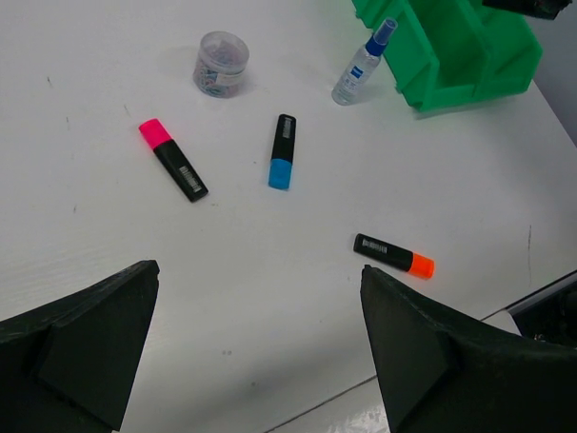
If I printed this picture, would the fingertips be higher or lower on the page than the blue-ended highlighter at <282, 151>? Lower
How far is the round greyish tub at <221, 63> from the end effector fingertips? 35.5 centimeters
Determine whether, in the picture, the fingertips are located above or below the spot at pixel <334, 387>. Above
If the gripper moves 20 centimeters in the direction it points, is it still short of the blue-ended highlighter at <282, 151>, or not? Yes
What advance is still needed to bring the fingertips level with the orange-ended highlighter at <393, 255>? 18.2 centimeters
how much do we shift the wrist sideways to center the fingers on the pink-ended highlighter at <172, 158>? 10.5 centimeters left
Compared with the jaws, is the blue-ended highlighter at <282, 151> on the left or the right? Right
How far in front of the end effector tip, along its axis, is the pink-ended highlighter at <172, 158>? 23.8 centimeters
